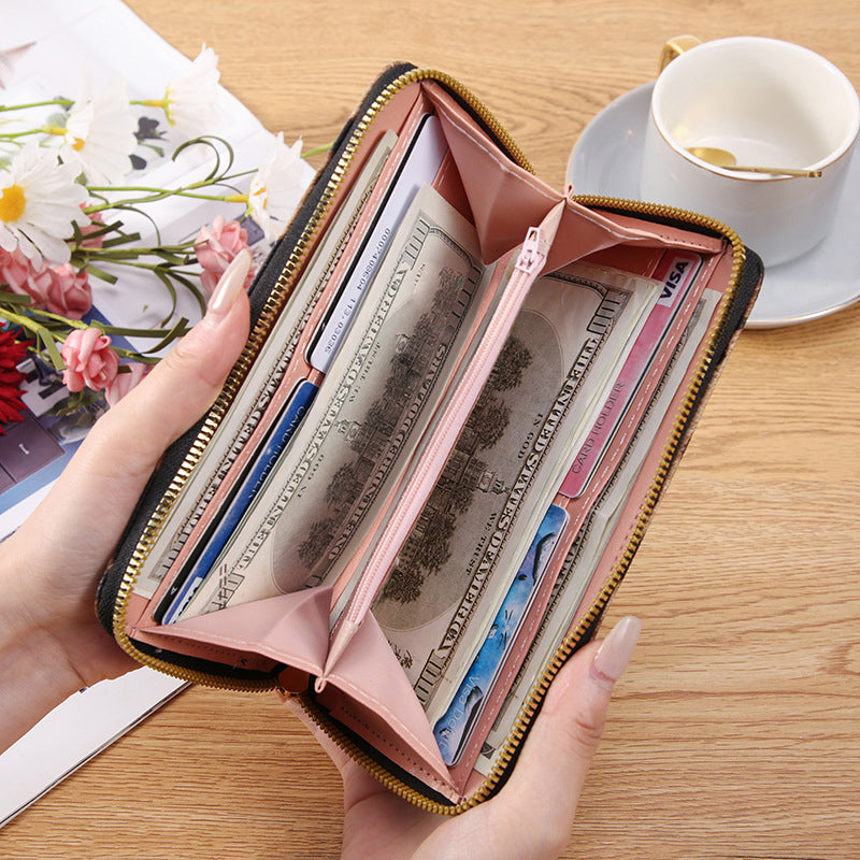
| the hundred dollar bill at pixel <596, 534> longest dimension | 16.3 cm |
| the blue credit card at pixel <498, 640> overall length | 8.4 cm |
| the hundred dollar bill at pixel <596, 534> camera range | 38.9 cm |
